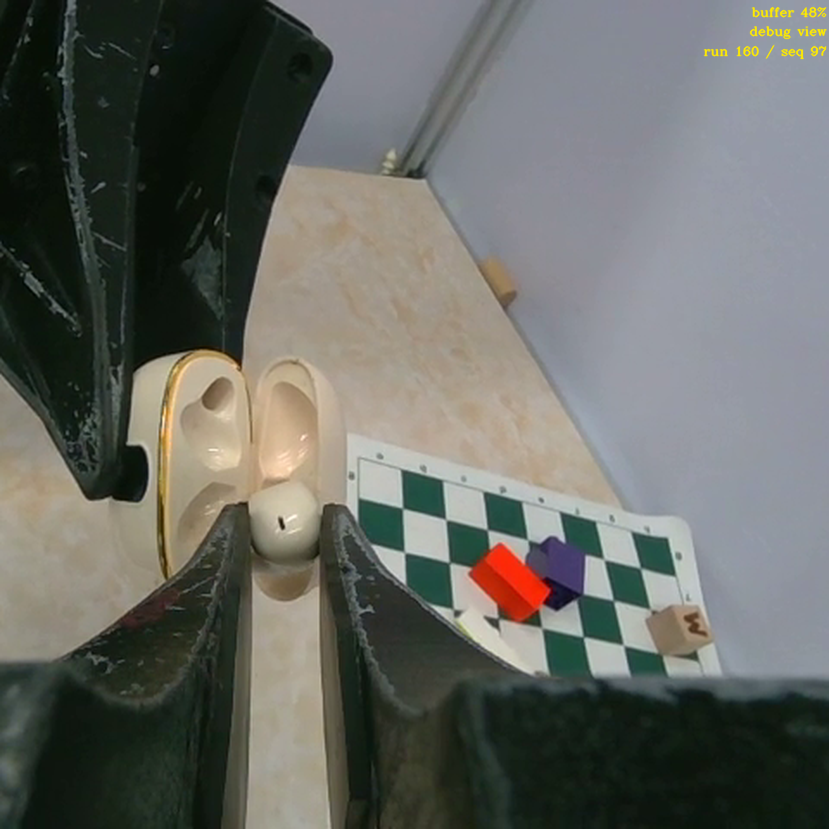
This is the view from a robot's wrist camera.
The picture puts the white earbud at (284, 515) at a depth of 5.6 in.
